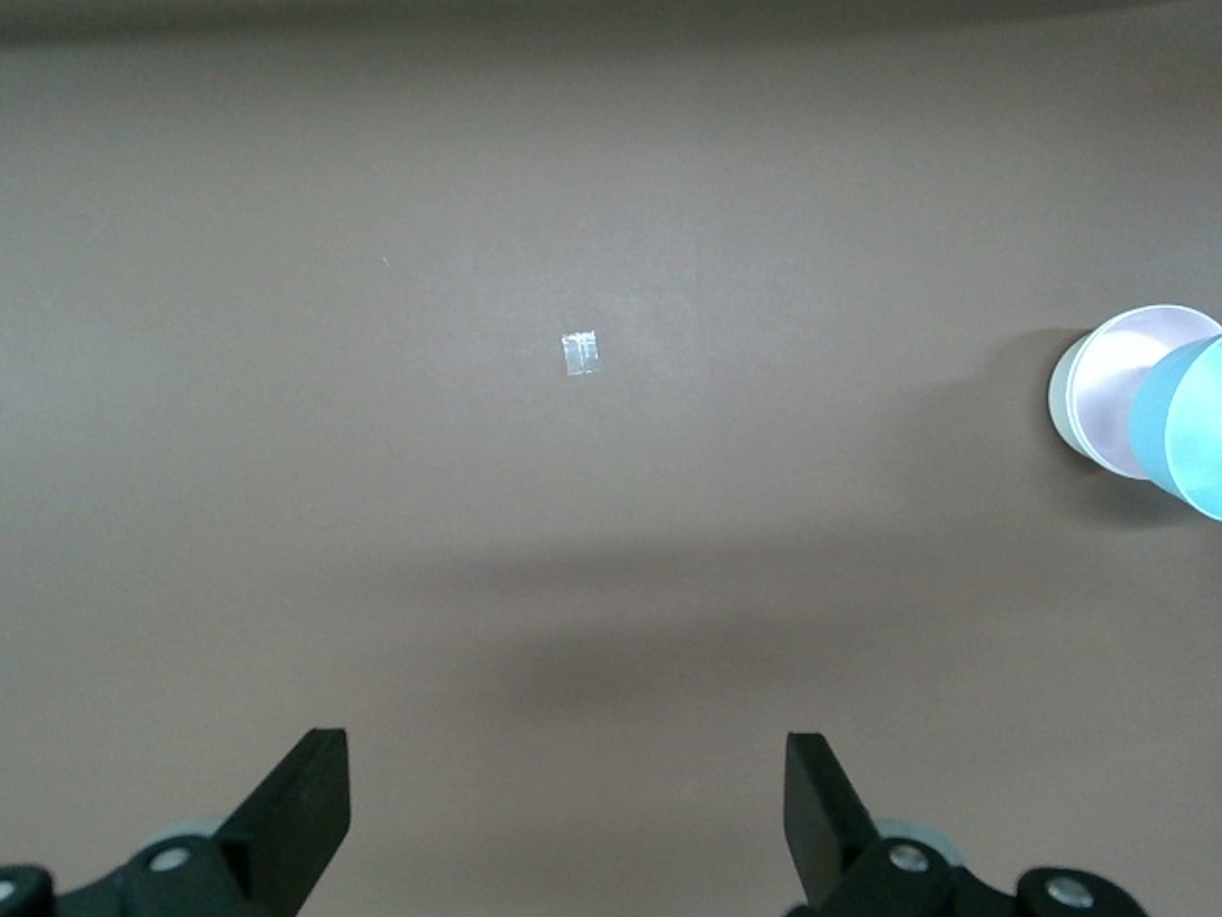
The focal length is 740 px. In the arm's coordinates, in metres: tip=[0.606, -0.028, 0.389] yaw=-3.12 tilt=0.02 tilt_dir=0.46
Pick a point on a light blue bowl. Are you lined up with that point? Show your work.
Light blue bowl: at (1177, 402)
Where the gripper would land: (615, 497)
Gap right in the image ≈ 0.339 m
Gap up in the image ≈ 0.067 m
Image right, in the arm's axes = (cos(yaw), sin(yaw)) = (cos(-3.12), sin(-3.12)) = (-1.000, -0.022)
Image up, in the arm's axes = (-sin(yaw), cos(yaw)) = (0.022, -1.000)
Move = gap right × image right + gap up × image up = 0.339 × (-1.000, -0.022) + 0.067 × (0.022, -1.000) = (-0.338, -0.074) m
Target = tip + move = (0.606, -0.028) + (-0.338, -0.074) = (0.268, -0.102) m
Length of the move = √((-0.338)² + (-0.074)²) = 0.346 m
Lined up (within 0.02 m)? 0.346 ≥ 0.02, so no
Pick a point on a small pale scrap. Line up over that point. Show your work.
Small pale scrap: at (579, 344)
Where the gripper would land: (615, 497)
Gap right in the image ≈ -0.025 m
Gap up in the image ≈ 0.116 m
Image right, in the arm's axes = (cos(yaw), sin(yaw)) = (cos(-3.12), sin(-3.12)) = (-1.000, -0.022)
Image up, in the arm's axes = (-sin(yaw), cos(yaw)) = (0.022, -1.000)
Move = gap right × image right + gap up × image up = -0.025 × (-1.000, -0.022) + 0.116 × (0.022, -1.000) = (0.028, -0.115) m
Target = tip + move = (0.606, -0.028) + (0.028, -0.115) = (0.634, -0.143) m
Length of the move = √(0.028² + (-0.115)²) = 0.118 m
Lined up already (within 0.02 m)? 0.118 ≥ 0.02, so no
